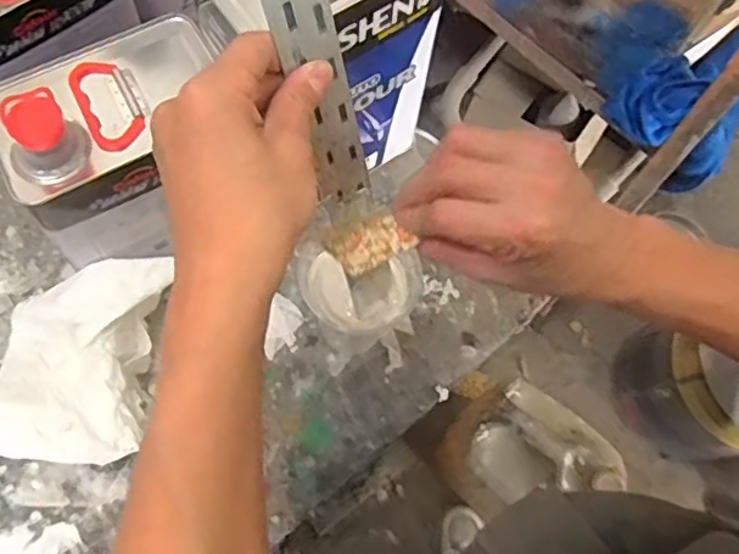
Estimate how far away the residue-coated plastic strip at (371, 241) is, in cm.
37.8
